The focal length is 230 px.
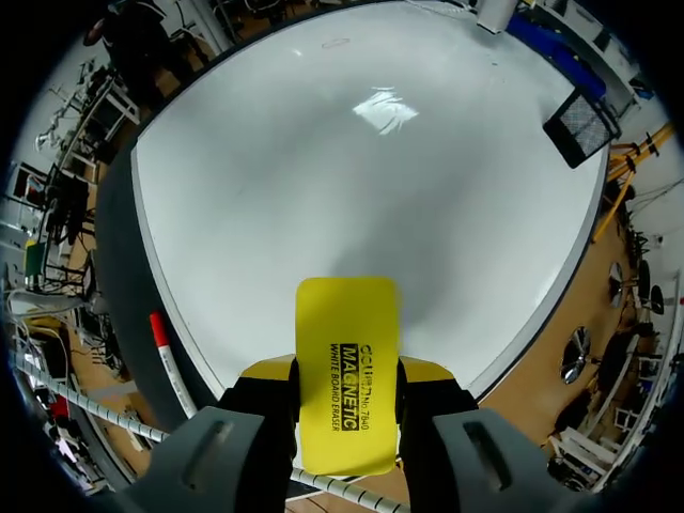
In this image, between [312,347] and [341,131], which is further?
[341,131]

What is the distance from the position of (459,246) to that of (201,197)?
9.68 inches

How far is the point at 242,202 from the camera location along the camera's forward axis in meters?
0.184

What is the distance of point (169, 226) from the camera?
0.190 m

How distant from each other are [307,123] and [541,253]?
26.2cm

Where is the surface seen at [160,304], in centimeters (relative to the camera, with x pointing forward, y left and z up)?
(18.1, 20.5, -4.6)

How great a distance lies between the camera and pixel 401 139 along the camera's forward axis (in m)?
0.181

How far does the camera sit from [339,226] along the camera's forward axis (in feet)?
0.567

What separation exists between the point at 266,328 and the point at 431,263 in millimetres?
138

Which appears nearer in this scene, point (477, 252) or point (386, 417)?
point (386, 417)

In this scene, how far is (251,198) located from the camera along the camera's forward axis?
0.183m

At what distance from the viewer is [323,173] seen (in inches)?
7.11

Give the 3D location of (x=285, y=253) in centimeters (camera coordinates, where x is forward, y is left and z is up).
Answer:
(17.3, 4.9, 0.6)

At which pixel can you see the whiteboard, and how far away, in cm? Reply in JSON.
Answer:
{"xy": [353, 182], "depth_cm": 17.7}

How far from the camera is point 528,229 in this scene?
160 mm

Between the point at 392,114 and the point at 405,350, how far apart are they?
0.213 m

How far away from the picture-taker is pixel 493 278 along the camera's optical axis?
0.157m
